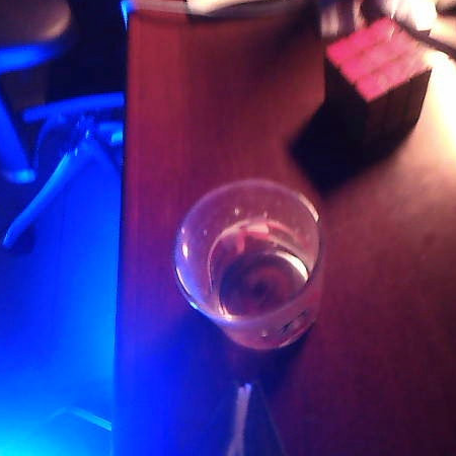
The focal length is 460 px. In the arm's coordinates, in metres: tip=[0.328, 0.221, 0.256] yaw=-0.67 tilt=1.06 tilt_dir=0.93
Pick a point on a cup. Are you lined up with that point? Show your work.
Cup: pixel (248, 242)
Spot straight below the gripper: (291, 442)
Gap right in the picture ~ -0.029 m
Gap up in the picture ~ 0.115 m
Picture right, in the arm's axes = (cos(yaw), sin(yaw)) = (cos(-0.67), sin(-0.67)) = (0.784, -0.621)
Picture up, in the arm's axes = (-sin(yaw), cos(yaw)) = (0.621, 0.784)
Move = gap right * picture right + gap up * picture up = -0.029 * (0.784, -0.621) + 0.115 * (0.621, 0.784) = (0.049, 0.108) m
Goal = tip + move = (0.328, 0.221) + (0.049, 0.108) = (0.377, 0.329) m
Length of the move = sqrt(0.049**2 + 0.108**2) = 0.119 m
Lined up (within 0.02 m)? 0.119 >= 0.02, so no
